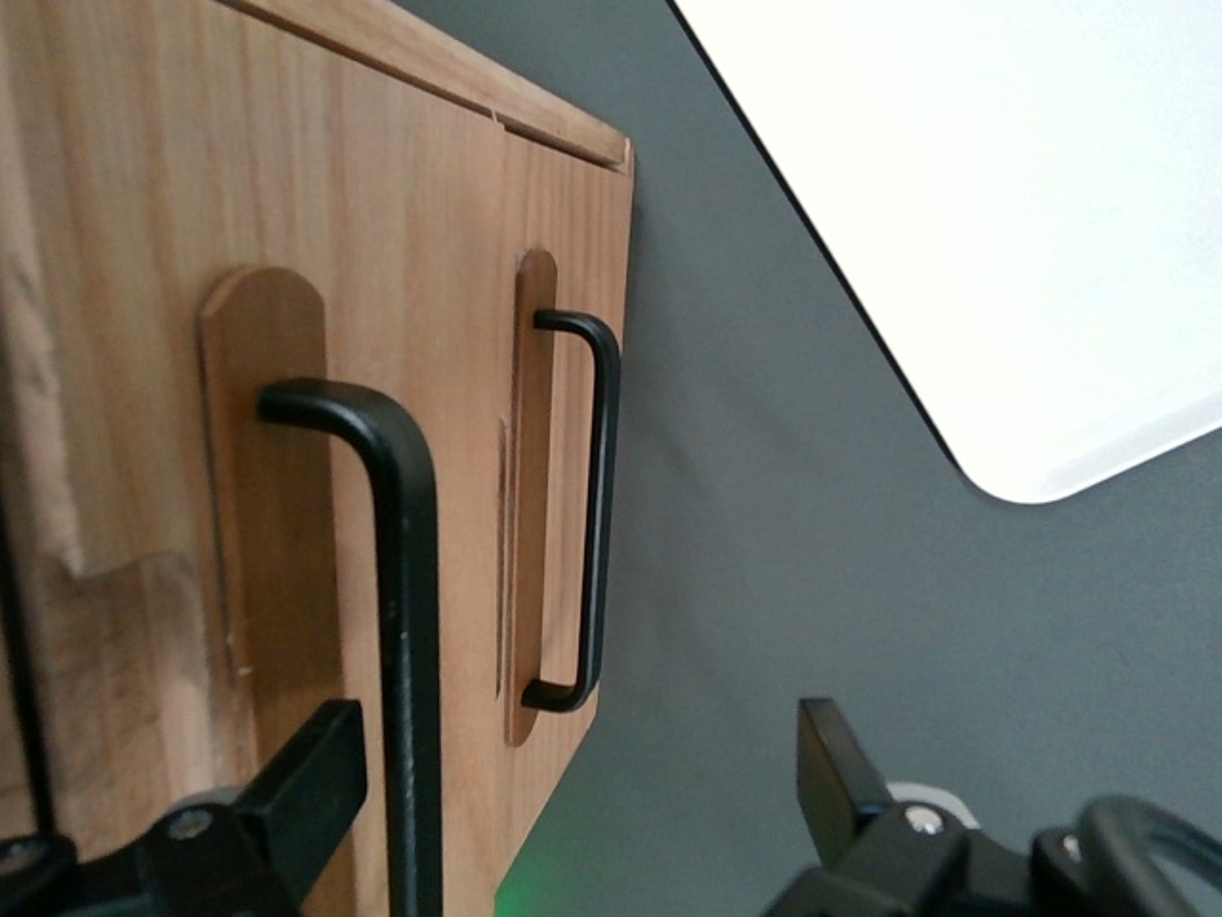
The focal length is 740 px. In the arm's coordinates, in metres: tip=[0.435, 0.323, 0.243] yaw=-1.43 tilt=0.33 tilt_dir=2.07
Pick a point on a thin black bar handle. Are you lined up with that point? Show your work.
Thin black bar handle: at (545, 696)
Spot straight below the gripper: (753, 443)
Error right in the picture ≈ -0.068 m
Error up in the picture ≈ -0.085 m
Picture right, in the arm's axes = (cos(yaw), sin(yaw)) = (cos(-1.43), sin(-1.43)) = (0.140, -0.990)
Picture up, in the arm's axes = (-sin(yaw), cos(yaw)) = (0.990, 0.140)
Move = error right × picture right + error up × picture up = -0.068 × (0.140, -0.990) + (-0.085) × (0.990, 0.140) = (-0.094, 0.055) m
New position = tip + move = (0.435, 0.323) + (-0.094, 0.055) = (0.341, 0.378) m
Length of the move = √((-0.094)² + 0.055²) = 0.109 m
Lined up (within 0.02 m)? 0.109 ≥ 0.02, so no
